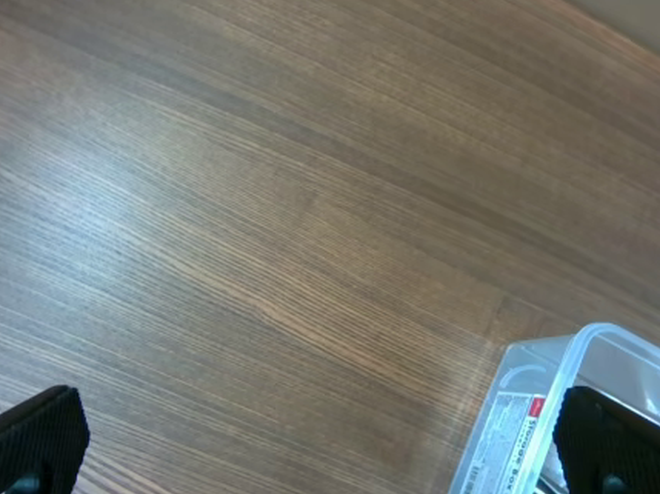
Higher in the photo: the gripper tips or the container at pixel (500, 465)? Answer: In the photo, the gripper tips appear higher than the container at pixel (500, 465).
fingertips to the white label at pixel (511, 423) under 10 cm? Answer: Nope.
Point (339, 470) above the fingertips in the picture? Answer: Nope.
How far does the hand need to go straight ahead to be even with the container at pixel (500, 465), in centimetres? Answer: Estimated 13.3 cm.
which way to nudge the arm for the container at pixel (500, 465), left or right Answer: I'd say right.
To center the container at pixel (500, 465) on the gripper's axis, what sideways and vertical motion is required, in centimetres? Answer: Move 10.4 cm right and 17.9 cm down.
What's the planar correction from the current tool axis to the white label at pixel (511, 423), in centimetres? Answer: Go 11.5 cm right and 16.6 cm down.
